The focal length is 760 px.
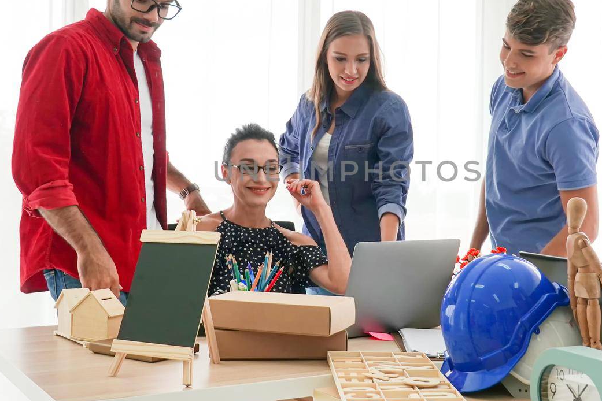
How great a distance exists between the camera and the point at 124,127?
1.83 metres

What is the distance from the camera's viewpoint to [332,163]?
230 centimetres

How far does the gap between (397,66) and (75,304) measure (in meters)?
2.37

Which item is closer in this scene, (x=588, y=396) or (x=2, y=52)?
(x=588, y=396)

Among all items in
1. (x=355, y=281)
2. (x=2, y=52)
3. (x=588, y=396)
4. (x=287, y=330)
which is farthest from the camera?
(x=2, y=52)

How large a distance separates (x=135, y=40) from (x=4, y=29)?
989 mm

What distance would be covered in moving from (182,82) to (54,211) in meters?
1.42

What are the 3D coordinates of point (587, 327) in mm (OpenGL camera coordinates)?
(401, -178, -1048)

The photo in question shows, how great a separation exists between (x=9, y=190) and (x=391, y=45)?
5.79 ft

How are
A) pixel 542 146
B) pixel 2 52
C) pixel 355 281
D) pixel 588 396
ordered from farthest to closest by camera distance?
pixel 2 52 > pixel 542 146 > pixel 355 281 > pixel 588 396

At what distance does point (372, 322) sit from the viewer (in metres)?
1.58

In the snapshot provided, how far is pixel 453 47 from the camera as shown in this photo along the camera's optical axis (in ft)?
12.0

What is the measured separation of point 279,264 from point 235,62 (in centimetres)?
140

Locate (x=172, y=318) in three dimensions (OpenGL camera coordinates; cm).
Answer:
(-20, -18, -120)

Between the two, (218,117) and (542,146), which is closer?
(542,146)

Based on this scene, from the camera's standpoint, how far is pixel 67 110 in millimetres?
1702

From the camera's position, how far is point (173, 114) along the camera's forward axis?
295cm

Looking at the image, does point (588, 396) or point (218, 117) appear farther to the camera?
point (218, 117)

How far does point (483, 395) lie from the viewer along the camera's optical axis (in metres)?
1.14

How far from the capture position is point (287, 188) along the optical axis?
201 centimetres

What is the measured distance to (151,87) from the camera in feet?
6.62

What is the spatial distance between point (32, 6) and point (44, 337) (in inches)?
62.0

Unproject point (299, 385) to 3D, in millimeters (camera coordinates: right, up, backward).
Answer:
(-1, -292, -1213)
